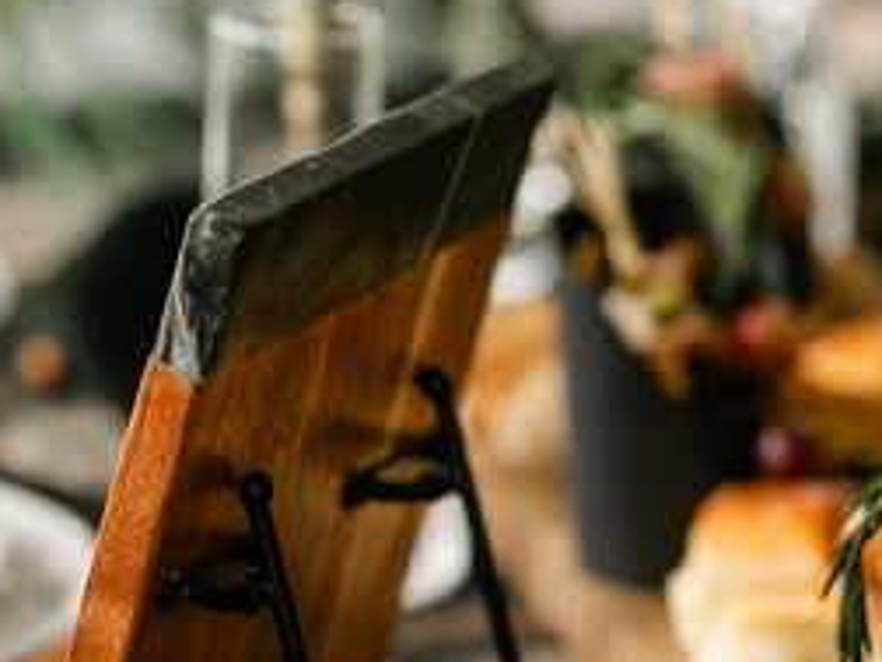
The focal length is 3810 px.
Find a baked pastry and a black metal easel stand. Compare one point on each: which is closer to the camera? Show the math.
Baked pastry: at (754, 548), depth ≈ 108.1 cm
Black metal easel stand: at (278, 593), depth ≈ 93.6 cm
Comparison: 93.6 < 108.1
Answer: black metal easel stand
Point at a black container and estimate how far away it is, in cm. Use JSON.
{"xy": [638, 450], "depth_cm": 116.9}
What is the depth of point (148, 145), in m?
1.798
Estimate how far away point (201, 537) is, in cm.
91.7
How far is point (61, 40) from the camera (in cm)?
180.8
